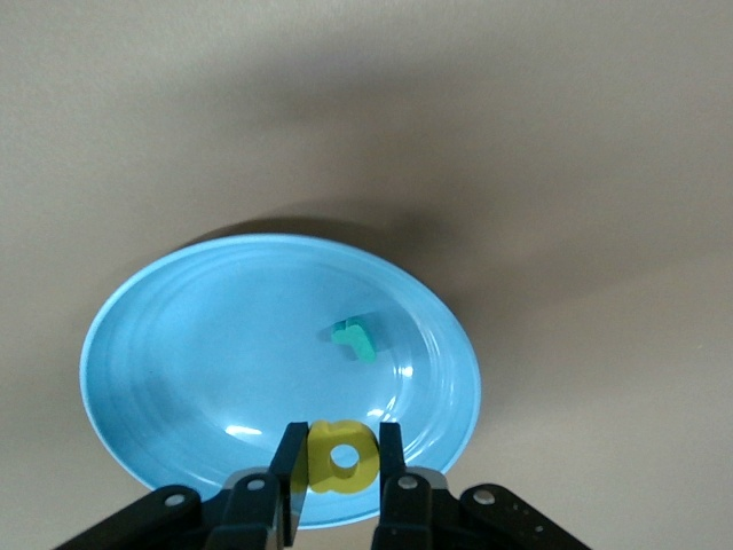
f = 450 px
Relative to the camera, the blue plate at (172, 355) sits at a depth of 22.7 cm.
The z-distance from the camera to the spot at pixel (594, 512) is 32.0 cm.
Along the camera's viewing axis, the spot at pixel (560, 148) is 19.3 cm out.
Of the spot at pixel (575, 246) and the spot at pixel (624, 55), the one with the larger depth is the spot at pixel (575, 246).
